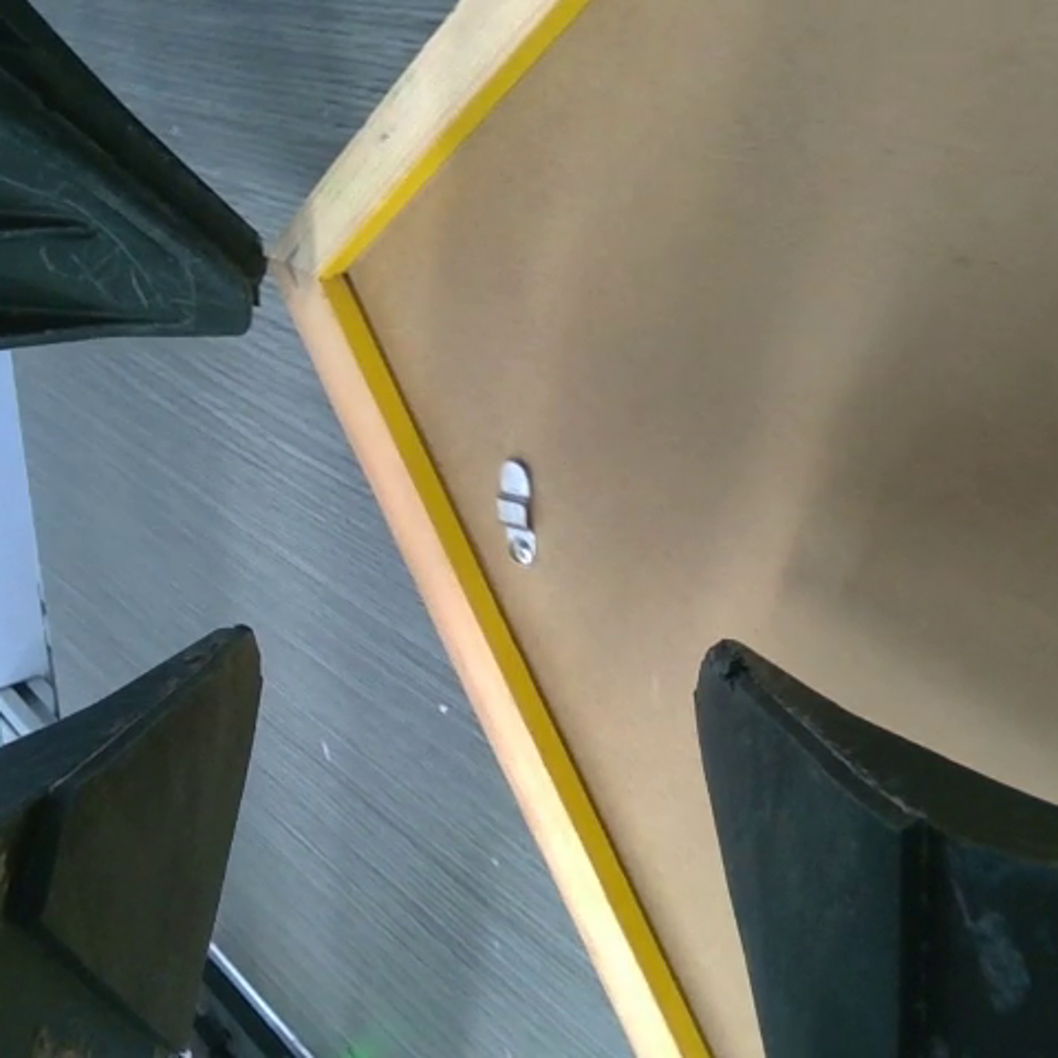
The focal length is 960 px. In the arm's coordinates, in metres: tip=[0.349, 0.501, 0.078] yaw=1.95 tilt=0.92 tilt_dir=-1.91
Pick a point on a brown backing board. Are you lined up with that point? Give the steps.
Brown backing board: at (922, 303)
Spot straight below the gripper: (684, 566)
Offset right in the image ≈ 0.041 m
Offset up in the image ≈ 0.054 m
Image right, in the arm's axes = (cos(yaw), sin(yaw)) = (cos(1.95), sin(1.95)) = (-0.370, 0.929)
Image up, in the arm's axes = (-sin(yaw), cos(yaw)) = (-0.929, -0.370)
Move = offset right × image right + offset up × image up = 0.041 × (-0.370, 0.929) + 0.054 × (-0.929, -0.370) = (-0.065, 0.018) m
Goal = tip + move = (0.349, 0.501) + (-0.065, 0.018) = (0.284, 0.519) m
Length of the move = √((-0.065)² + 0.018²) = 0.067 m
Lined up (within 0.02 m)? 0.067 ≥ 0.02, so no
